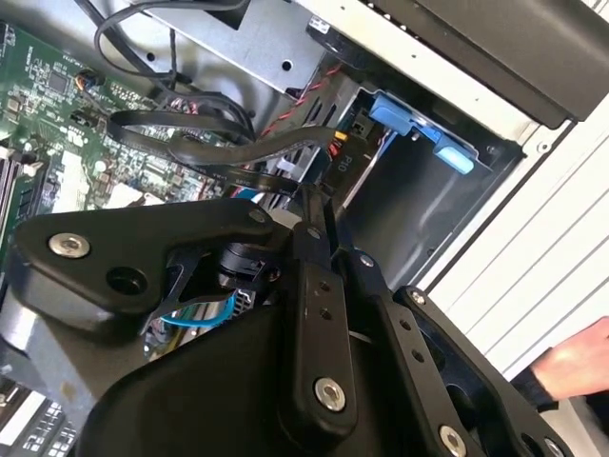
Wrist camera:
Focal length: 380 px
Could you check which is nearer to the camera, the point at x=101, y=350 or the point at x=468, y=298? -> the point at x=101, y=350
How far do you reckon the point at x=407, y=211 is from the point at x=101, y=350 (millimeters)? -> roughly 180 mm
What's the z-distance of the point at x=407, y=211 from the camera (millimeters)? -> roughly 216 mm
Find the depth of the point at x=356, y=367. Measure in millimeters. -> roughly 84 mm
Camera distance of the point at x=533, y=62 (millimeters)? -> roughly 126 mm
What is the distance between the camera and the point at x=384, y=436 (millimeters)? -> roughly 71 mm
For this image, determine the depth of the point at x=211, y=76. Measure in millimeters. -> roughly 280 mm
